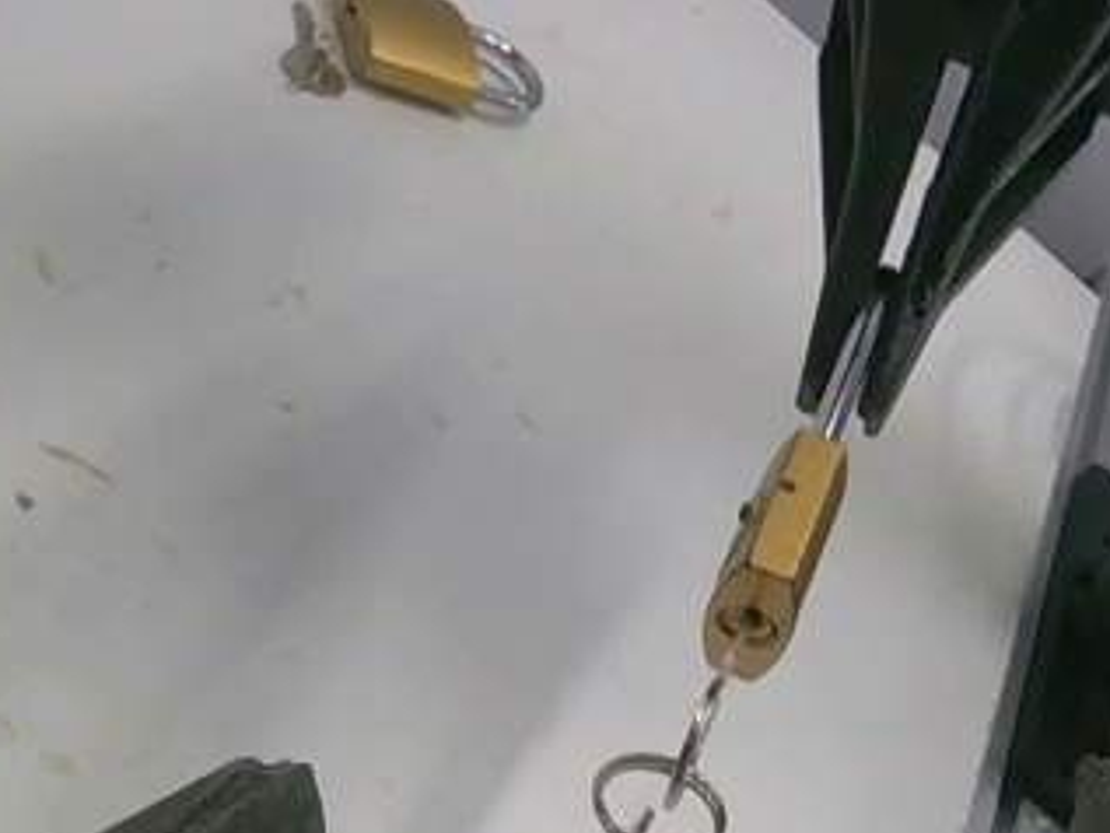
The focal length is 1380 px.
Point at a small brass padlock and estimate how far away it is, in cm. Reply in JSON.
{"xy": [407, 40], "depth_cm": 42.9}
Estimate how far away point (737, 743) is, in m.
0.358
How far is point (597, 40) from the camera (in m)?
0.535
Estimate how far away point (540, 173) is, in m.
0.458
